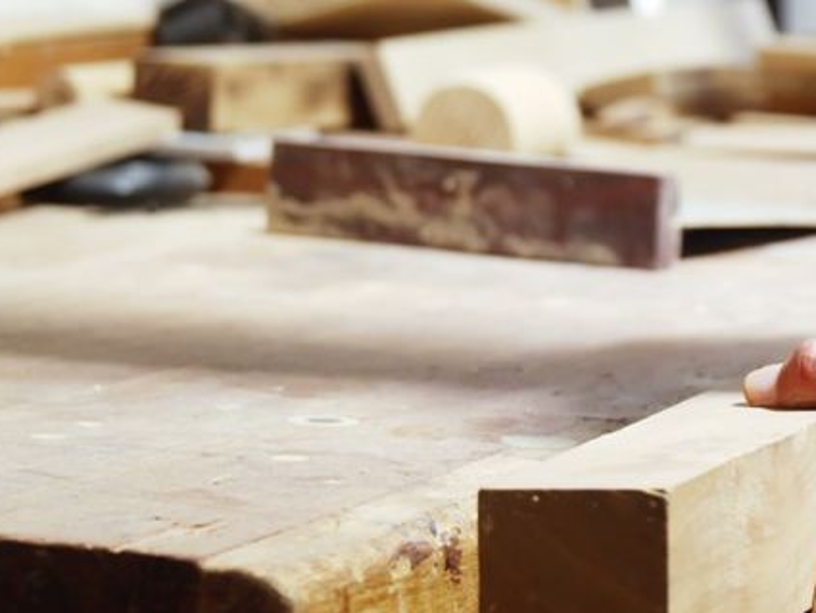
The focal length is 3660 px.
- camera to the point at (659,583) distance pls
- 120.6 centimetres
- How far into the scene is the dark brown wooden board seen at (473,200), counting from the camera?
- 186.4 centimetres
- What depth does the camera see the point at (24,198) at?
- 205.9 centimetres
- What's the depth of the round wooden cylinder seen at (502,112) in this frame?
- 209.6 centimetres
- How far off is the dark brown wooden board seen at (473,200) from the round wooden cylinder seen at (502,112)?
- 24.1 centimetres
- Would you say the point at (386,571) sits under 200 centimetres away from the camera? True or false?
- True
